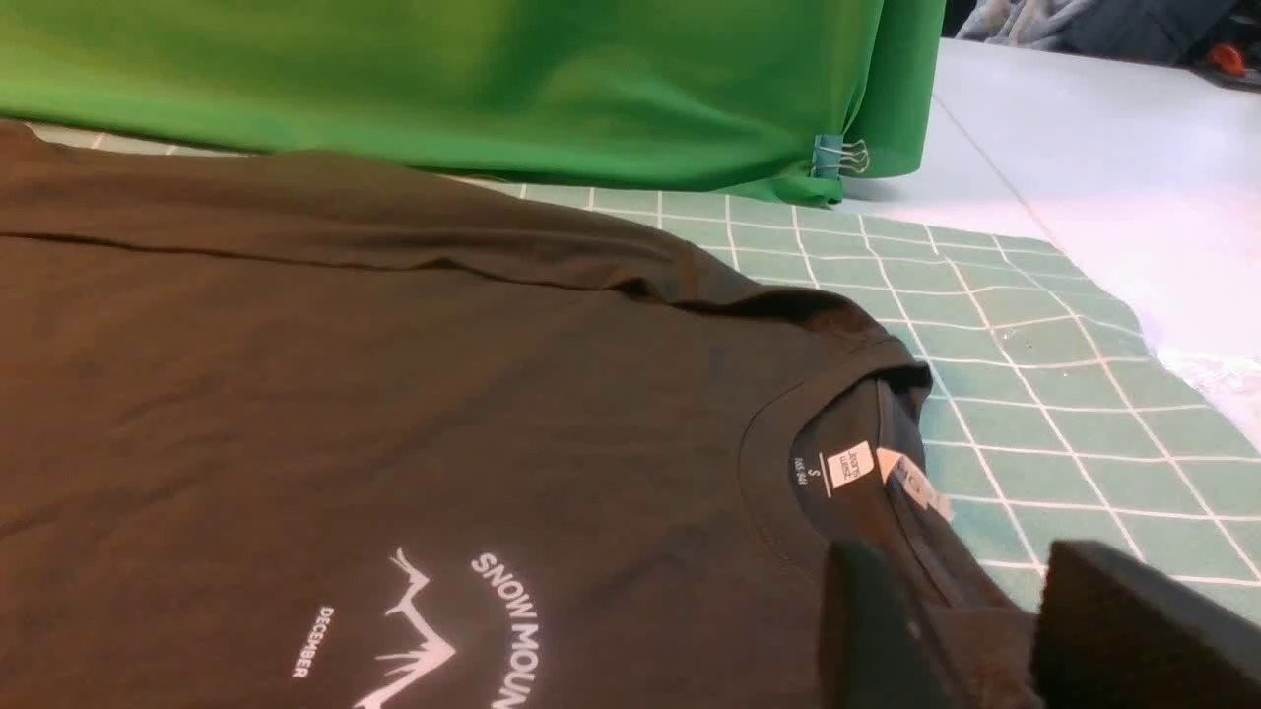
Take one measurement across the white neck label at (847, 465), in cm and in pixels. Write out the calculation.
Physical span ≈ 2.4 cm
Edges: (825, 476), (871, 455)
Span in pixels = sqrt((871 - 825)^2 + (476 - 455)^2) = 51 px
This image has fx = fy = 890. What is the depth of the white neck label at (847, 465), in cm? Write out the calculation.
Distance = focal length * physical span / span in pixels = 890 * 2.4 / 51 = 41.9 cm
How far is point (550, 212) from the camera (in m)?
0.58
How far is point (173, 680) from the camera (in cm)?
28.4
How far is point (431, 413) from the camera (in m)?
0.42
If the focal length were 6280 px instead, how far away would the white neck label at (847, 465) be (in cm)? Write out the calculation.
Distance = focal length * physical span / span in pixels = 6280 * 2.4 / 51 = 295.5 cm
